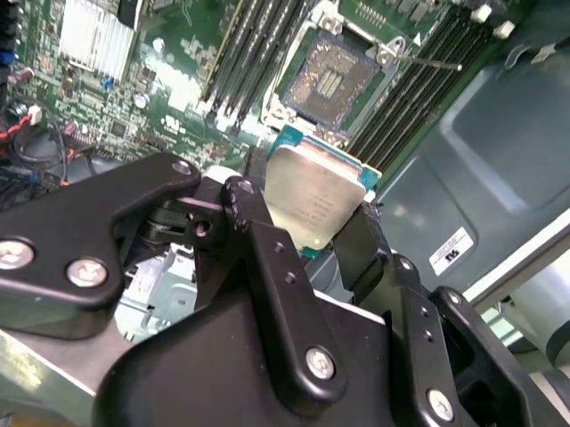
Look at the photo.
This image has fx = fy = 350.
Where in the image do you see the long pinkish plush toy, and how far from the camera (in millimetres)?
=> No long pinkish plush toy visible.
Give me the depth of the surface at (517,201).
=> ~185 millimeters.
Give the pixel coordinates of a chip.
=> (312,201)
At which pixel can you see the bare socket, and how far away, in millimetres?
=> (331,76), 258 millimeters
